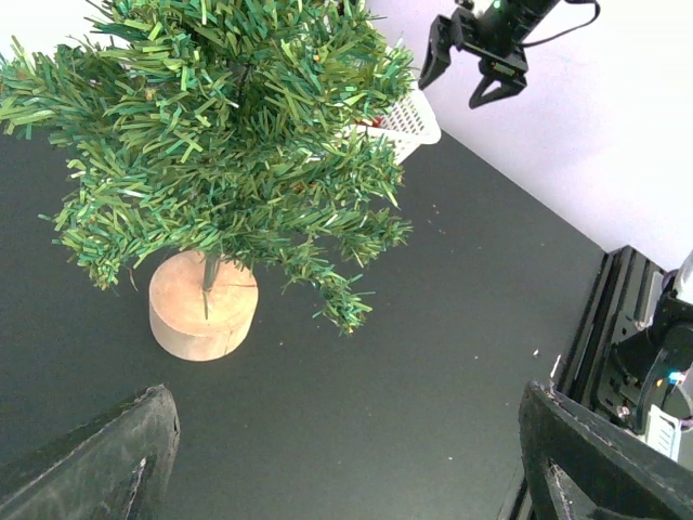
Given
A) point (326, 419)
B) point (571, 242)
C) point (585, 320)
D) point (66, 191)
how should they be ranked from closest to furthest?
point (326, 419), point (66, 191), point (585, 320), point (571, 242)

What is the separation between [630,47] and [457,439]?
651mm

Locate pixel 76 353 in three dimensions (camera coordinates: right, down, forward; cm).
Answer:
(-23.3, 7.8, 36.0)

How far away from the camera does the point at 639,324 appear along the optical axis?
63.6 centimetres

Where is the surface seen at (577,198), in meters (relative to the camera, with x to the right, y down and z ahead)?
(0.440, -0.123, 0.810)

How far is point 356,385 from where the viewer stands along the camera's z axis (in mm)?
433

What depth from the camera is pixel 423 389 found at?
45.6cm

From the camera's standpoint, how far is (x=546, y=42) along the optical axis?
71.4 cm

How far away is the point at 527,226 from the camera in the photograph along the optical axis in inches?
28.31

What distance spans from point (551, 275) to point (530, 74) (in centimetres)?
36.8

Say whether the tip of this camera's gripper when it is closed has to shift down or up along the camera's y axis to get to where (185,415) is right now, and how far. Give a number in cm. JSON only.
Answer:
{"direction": "down", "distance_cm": 9.7}

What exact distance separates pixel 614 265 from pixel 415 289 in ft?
1.475

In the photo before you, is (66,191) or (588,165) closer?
(66,191)

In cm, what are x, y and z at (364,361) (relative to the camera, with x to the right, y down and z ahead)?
(1.7, 10.5, 45.2)

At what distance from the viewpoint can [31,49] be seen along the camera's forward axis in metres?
0.479

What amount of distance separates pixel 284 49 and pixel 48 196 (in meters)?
0.397

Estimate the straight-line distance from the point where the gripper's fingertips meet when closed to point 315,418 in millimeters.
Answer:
324

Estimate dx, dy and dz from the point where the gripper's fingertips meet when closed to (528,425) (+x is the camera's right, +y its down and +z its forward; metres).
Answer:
(0.038, 0.001, -0.007)

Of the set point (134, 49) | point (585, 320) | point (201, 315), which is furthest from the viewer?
point (585, 320)

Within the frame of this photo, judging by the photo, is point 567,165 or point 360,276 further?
point 567,165

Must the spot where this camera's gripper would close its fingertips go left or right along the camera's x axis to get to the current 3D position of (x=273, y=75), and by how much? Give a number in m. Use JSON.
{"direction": "left", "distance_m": 0.033}

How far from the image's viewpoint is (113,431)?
0.070m

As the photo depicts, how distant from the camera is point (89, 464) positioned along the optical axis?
6.4 centimetres

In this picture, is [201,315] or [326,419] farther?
[326,419]

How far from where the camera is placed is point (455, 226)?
0.650 metres

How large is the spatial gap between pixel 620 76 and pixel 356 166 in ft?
2.174

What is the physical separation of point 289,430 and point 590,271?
22.74 inches
